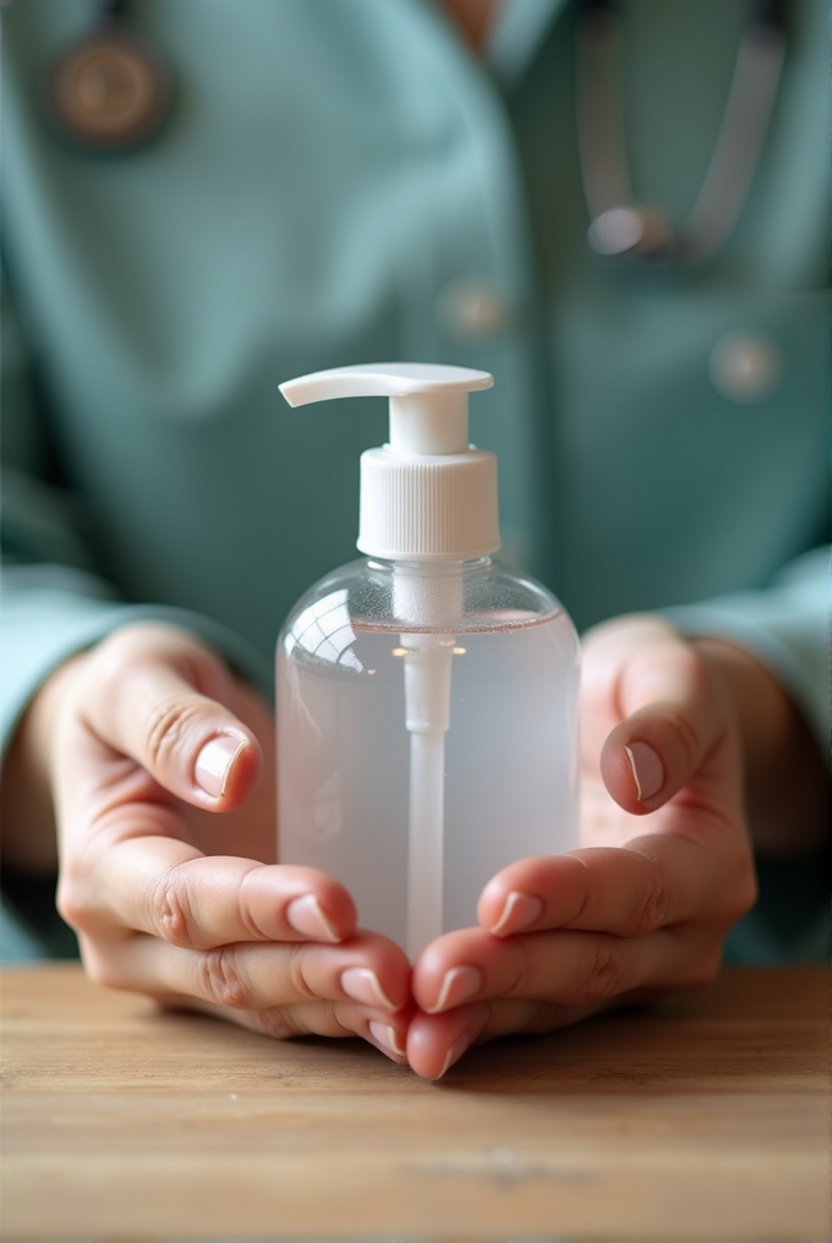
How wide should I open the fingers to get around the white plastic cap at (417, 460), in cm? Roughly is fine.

About 5cm.

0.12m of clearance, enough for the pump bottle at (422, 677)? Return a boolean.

True

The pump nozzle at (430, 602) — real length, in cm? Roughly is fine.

About 13cm.

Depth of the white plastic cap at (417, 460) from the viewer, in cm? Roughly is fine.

About 45cm.

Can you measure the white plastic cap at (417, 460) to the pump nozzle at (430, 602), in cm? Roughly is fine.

About 3cm.

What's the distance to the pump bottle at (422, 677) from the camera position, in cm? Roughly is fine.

About 45cm.

